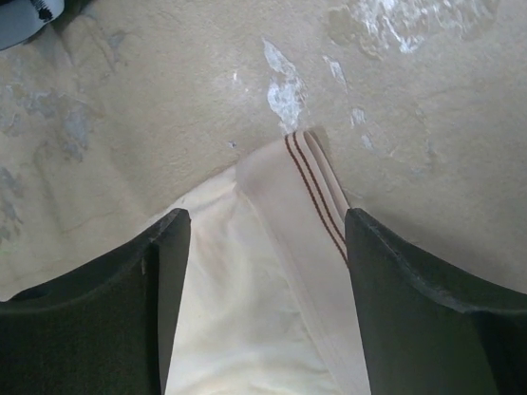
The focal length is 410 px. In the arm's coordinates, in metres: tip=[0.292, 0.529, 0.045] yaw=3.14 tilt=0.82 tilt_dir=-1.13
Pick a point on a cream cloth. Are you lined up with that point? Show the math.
Cream cloth: at (268, 340)
Spot straight below the gripper: (295, 199)
Error right in the picture ≈ -0.015 m
Error up in the picture ≈ -0.071 m
Picture right, in the arm's axes = (cos(yaw), sin(yaw)) = (cos(3.14), sin(3.14)) = (-1.000, 0.002)
Picture up, in the arm's axes = (-sin(yaw), cos(yaw)) = (-0.002, -1.000)
Move = error right * picture right + error up * picture up = -0.015 * (-1.000, 0.002) + (-0.071) * (-0.002, -1.000) = (0.015, 0.071) m
Target = tip + move = (0.292, 0.529) + (0.015, 0.071) = (0.307, 0.600) m
Length of the move = sqrt(0.015^2 + 0.071^2) = 0.073 m
Lined up (within 0.02 m)? 0.073 >= 0.02, so no
